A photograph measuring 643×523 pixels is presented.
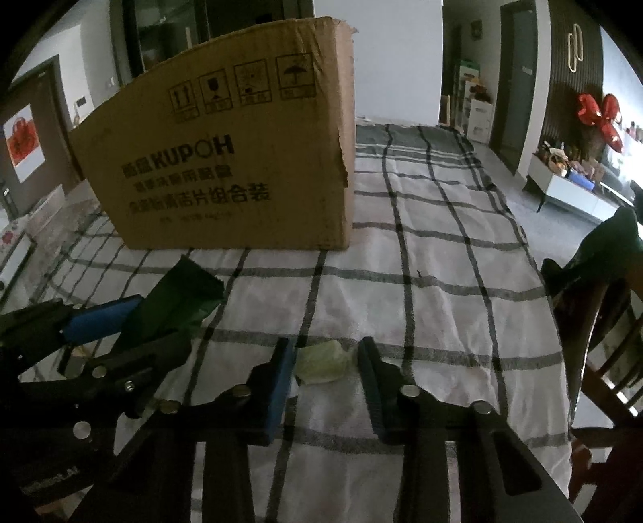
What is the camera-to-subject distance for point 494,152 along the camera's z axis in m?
2.254

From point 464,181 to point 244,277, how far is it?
10.16 inches

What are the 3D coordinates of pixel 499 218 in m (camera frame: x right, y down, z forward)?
(0.169, -0.057, 0.192)

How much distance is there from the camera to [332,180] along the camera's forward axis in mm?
131

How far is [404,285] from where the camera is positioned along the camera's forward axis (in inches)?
6.05

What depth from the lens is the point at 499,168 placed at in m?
1.922

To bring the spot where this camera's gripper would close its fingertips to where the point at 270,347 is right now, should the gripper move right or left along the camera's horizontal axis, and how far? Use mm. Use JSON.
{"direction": "left", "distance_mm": 32}

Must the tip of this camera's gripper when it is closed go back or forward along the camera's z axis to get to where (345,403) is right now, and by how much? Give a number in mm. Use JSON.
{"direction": "back", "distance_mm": 20}

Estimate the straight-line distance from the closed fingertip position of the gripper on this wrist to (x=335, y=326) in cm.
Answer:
1.4

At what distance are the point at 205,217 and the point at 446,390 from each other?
0.619ft

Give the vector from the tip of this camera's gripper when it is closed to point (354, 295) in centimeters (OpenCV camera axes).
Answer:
(1.7, -2.5, 2.3)

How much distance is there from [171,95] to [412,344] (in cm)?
19.4

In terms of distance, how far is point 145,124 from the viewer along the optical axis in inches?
3.98

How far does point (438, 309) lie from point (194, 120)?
180 mm

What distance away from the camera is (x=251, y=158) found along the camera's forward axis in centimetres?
12.3

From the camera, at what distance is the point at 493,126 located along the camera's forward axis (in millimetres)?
2163

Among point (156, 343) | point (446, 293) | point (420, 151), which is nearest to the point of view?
point (156, 343)

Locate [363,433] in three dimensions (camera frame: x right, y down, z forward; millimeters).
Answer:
(18, 73, 98)

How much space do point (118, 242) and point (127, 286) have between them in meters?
0.102

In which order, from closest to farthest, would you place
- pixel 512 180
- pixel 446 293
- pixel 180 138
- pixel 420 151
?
pixel 180 138 < pixel 446 293 < pixel 420 151 < pixel 512 180

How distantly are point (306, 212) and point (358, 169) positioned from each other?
153 mm

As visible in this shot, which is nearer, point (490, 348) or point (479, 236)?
point (490, 348)

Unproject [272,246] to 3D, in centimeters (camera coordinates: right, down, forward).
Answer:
(-3.9, -2.3, 18.1)

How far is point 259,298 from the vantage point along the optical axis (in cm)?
15.6

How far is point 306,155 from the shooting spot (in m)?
0.119

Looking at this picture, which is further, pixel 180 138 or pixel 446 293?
pixel 446 293
